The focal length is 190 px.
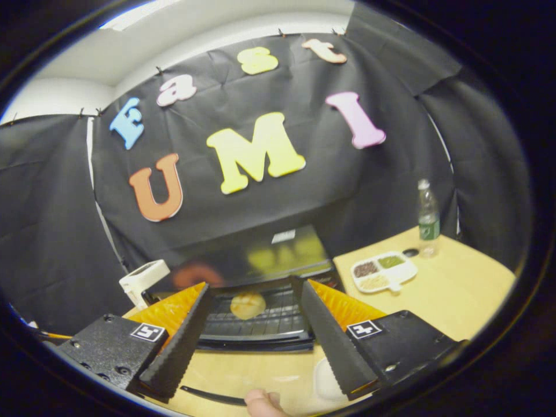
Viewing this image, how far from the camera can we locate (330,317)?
0.09 meters

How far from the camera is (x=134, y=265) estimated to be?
76.0cm

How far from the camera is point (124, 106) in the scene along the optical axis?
2.217 feet

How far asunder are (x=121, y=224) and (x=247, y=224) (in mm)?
697

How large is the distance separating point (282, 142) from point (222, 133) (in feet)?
0.85

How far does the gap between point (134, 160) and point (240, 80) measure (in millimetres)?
702

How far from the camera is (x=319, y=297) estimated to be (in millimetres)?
120

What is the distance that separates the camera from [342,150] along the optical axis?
67.0cm

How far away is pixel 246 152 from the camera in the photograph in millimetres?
707

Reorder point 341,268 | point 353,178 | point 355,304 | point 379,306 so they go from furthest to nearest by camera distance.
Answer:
point 353,178
point 341,268
point 379,306
point 355,304

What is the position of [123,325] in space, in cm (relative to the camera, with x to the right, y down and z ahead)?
(-7.8, 7.1, 5.1)

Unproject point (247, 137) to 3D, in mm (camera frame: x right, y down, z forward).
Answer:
(-117, -331, 707)

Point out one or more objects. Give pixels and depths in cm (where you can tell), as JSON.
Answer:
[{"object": "oven", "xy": [258, 324]}, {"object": "sectioned dish", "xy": [384, 271], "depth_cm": 40.6}, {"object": "water bottle", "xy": [427, 219]}]

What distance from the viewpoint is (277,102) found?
0.70m

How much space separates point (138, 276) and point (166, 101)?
0.95 m

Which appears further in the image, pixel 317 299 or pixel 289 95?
pixel 289 95

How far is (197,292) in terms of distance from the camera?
126 millimetres

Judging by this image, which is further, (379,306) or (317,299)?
(379,306)
